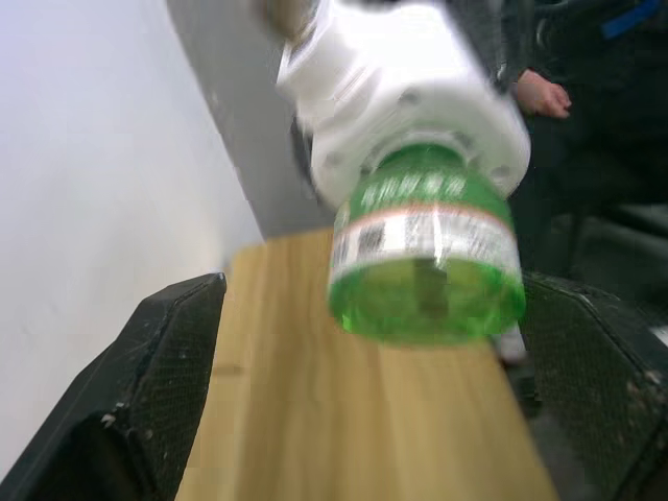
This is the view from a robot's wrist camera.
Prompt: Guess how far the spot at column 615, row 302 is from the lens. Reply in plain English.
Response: 7.4 cm or so.

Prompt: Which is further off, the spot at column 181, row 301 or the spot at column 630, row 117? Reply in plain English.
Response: It would be the spot at column 630, row 117.

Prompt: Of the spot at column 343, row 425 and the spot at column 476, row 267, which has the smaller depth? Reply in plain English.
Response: The spot at column 476, row 267 is closer.

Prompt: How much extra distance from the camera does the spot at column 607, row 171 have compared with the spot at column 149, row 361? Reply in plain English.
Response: Close to 83.9 cm.

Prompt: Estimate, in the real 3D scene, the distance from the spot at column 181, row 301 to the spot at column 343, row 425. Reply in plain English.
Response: ~34.5 cm

